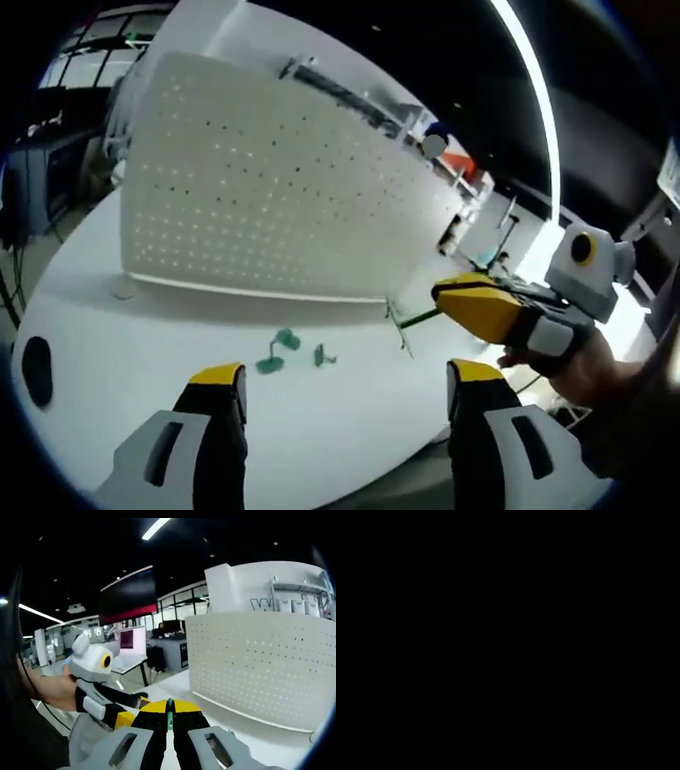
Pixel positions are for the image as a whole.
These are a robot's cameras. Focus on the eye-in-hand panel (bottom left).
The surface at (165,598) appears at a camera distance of 498 centimeters.
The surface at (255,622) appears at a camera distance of 24 centimeters.
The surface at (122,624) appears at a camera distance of 386 centimeters.
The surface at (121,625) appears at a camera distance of 413 centimeters.
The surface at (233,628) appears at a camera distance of 30 centimeters.
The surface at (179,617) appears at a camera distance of 466 centimeters.
